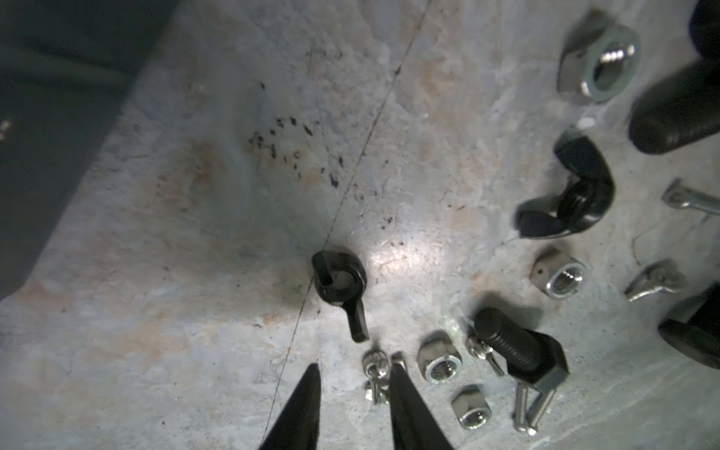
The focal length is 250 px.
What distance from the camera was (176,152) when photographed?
0.270 feet

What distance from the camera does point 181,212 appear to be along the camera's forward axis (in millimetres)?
91

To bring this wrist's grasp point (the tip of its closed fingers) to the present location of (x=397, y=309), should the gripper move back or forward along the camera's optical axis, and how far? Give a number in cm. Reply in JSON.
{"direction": "forward", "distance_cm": 2.8}

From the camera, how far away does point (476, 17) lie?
0.08m

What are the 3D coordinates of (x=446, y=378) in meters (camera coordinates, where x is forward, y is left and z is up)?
(0.131, -0.047, -0.073)

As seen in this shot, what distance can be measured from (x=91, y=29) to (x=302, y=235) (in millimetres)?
78

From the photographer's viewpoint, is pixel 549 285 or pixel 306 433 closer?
pixel 306 433

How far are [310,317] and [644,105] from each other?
0.511 ft

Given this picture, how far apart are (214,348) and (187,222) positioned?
6.1 cm

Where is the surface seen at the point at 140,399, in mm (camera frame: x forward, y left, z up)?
(126, 109, -81)

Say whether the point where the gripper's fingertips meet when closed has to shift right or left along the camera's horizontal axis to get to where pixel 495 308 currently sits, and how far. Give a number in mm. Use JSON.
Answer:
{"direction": "right", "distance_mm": 67}

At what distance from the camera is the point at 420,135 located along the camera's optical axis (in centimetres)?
9.3

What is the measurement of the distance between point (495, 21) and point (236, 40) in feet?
0.27

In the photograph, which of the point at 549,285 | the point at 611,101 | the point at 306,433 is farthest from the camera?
the point at 549,285

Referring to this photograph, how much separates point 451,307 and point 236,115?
0.12 metres

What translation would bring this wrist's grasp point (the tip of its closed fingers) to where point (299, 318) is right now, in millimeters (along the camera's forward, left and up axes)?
(23, 27, 10)

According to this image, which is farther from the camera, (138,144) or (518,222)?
(518,222)

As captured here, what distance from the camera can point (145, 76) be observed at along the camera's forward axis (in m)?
0.07

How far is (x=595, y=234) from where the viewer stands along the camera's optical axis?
119mm

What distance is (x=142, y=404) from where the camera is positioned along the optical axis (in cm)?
12.7

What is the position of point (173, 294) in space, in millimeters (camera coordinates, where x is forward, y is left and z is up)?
(105, 77, -26)

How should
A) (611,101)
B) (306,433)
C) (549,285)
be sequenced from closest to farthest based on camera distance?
(306,433) → (611,101) → (549,285)

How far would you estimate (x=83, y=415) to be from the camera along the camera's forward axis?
12.4 centimetres

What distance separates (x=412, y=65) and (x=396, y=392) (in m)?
0.10

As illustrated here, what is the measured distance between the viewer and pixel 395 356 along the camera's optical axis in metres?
0.14

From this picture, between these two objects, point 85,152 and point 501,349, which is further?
point 501,349

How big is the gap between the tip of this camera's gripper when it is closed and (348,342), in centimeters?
3.3
